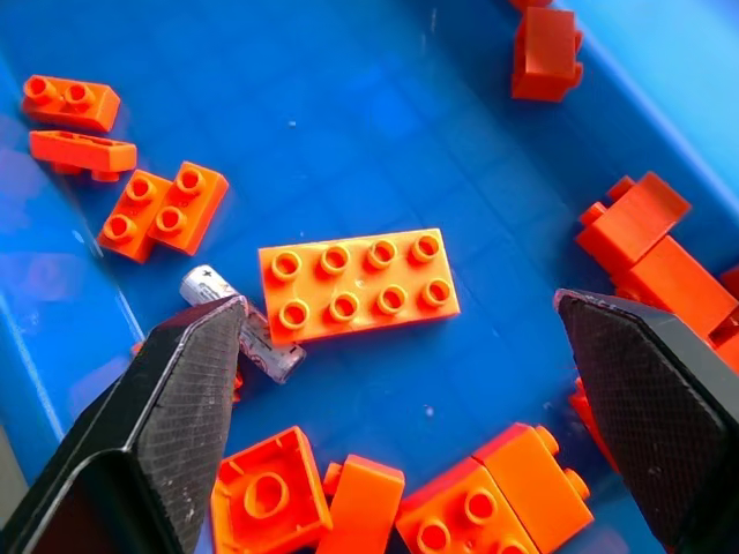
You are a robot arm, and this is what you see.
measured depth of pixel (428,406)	14.7cm
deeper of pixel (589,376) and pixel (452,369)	pixel (452,369)
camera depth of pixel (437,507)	12.4cm
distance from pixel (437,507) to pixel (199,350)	8.5cm
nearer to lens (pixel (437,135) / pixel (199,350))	pixel (199,350)
